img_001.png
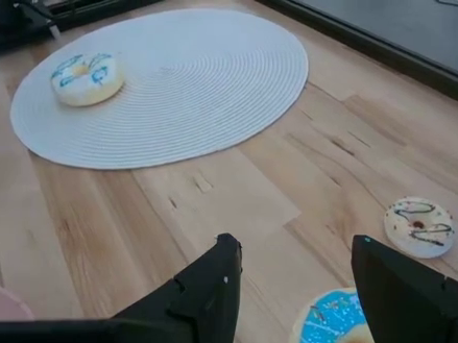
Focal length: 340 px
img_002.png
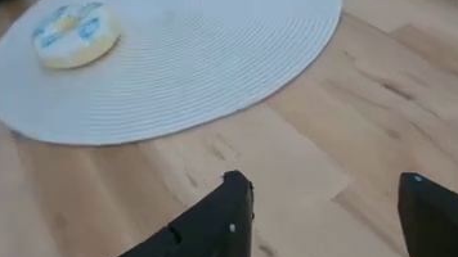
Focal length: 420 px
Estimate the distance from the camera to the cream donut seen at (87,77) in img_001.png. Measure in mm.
380

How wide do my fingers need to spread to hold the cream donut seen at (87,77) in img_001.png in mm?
75

